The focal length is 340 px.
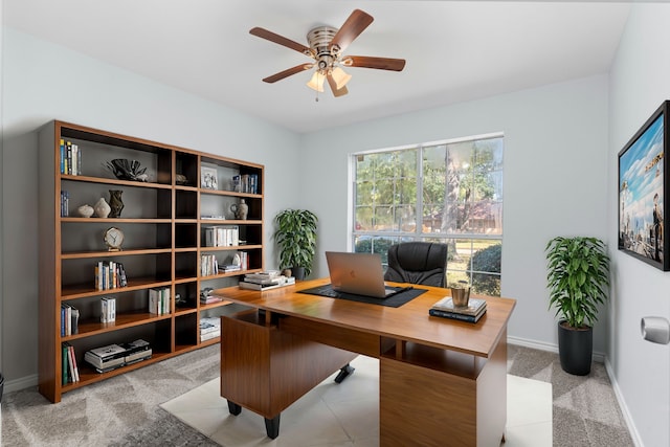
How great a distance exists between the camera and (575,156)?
3.15 meters

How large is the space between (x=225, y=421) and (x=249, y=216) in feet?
8.06

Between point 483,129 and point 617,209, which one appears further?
point 483,129

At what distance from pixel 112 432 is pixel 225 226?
7.68 ft

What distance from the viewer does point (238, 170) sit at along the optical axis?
13.5ft

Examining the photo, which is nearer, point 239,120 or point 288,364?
point 288,364

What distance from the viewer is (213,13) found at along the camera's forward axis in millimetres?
2219

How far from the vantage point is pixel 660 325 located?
0.91 m

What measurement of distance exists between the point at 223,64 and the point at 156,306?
2216 mm

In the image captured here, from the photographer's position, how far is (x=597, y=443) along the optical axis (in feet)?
6.24

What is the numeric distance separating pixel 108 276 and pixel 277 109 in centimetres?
251

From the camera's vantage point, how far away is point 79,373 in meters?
2.60

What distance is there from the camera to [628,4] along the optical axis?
2080 millimetres

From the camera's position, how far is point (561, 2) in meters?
2.03

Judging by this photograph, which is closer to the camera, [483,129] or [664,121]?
[664,121]

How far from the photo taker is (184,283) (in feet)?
10.9

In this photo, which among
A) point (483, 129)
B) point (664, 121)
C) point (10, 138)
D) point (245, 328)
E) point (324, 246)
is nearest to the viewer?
point (664, 121)

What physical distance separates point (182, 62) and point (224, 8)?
3.05 ft

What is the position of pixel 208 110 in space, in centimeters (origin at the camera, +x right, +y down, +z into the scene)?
(-141, -127, 378)

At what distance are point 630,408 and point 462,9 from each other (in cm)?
266

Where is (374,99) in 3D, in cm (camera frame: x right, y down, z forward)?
(43, -136, 371)

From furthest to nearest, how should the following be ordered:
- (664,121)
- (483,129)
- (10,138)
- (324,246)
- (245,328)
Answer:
(324,246)
(483,129)
(10,138)
(245,328)
(664,121)

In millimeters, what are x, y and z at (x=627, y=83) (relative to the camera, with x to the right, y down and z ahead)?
(1946, -933, 2248)
